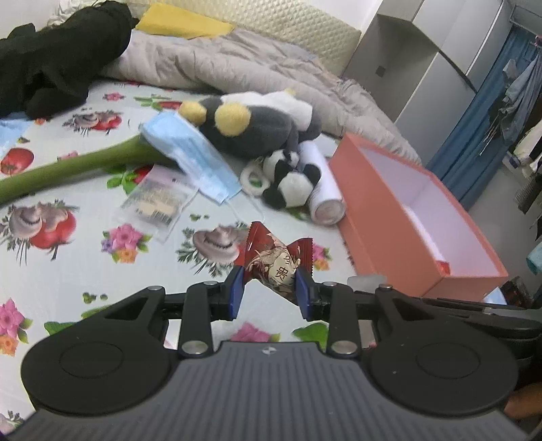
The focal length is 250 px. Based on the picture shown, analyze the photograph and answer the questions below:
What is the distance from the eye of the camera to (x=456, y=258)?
457mm

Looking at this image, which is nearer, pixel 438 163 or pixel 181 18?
pixel 181 18

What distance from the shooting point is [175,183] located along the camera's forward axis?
1.128ft

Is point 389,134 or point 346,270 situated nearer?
point 346,270

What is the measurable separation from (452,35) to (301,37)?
1.24 m

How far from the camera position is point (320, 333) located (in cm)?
26.0

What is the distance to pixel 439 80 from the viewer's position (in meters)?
1.51

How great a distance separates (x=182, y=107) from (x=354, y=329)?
43.0 centimetres

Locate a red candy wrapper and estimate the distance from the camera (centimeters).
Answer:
[272, 263], 15.0 centimeters

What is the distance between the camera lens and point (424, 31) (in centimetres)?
120.2

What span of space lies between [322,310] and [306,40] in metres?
2.05

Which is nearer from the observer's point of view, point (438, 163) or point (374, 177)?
point (374, 177)

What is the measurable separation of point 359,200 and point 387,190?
2.49 inches

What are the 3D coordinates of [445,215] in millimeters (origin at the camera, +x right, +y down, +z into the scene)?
(427, 8, 508)

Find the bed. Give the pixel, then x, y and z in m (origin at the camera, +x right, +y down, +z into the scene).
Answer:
[84,278], at (-0.185, 0.066, 0.197)

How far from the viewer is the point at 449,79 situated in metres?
1.51

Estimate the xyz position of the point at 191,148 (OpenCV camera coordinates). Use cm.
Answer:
(-11.8, -9.7, 35.9)

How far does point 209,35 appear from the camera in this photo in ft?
4.24

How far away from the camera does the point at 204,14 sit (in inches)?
53.44
